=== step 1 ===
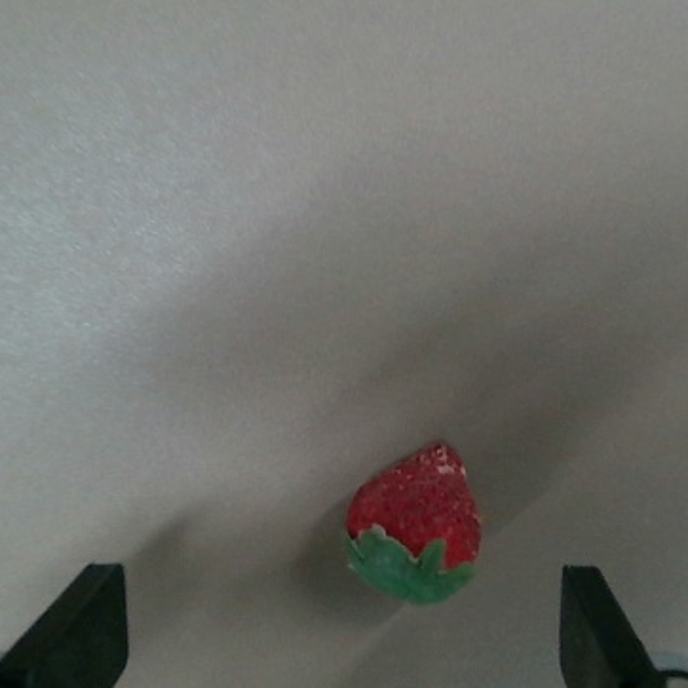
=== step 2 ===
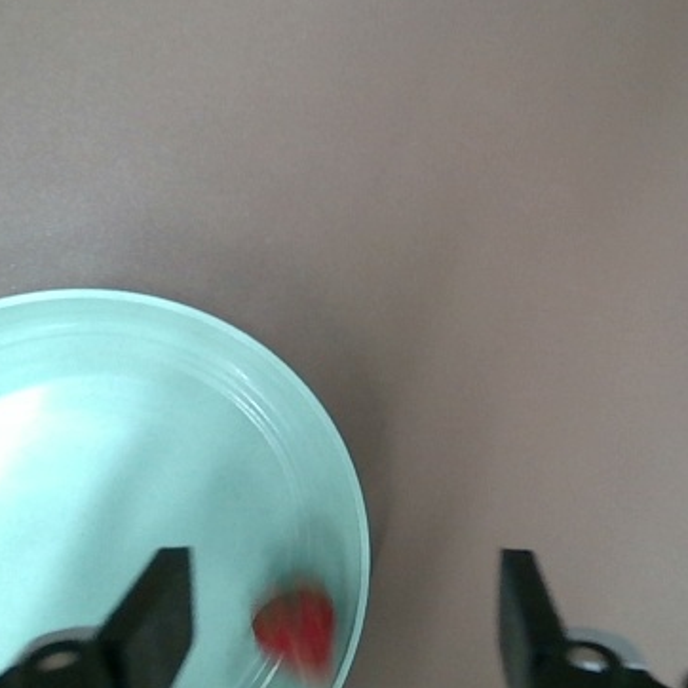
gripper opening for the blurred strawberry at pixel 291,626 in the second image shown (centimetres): 3.1
